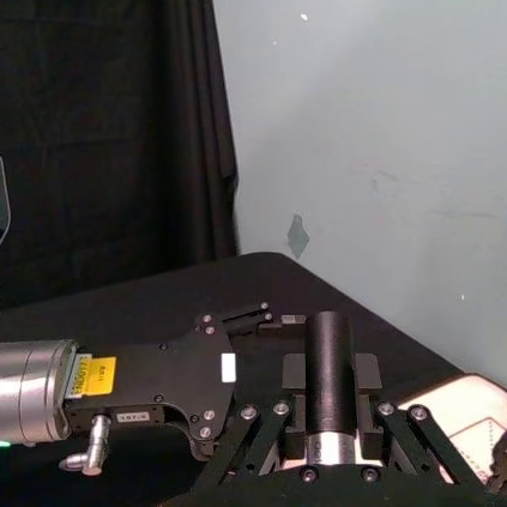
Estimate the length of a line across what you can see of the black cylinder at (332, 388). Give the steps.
Physical size ≈ 1.6 cm
Edge pixels: (306, 388), (355, 388)
Size in the image = 355 - 306 = 49 px
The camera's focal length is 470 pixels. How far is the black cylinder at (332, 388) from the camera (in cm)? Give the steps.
Distance = focal length · physical size / size in the image = 470 · 1.6 / 49 = 15.3 cm
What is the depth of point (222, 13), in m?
0.84
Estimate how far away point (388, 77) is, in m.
0.51
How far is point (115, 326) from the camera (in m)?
0.58
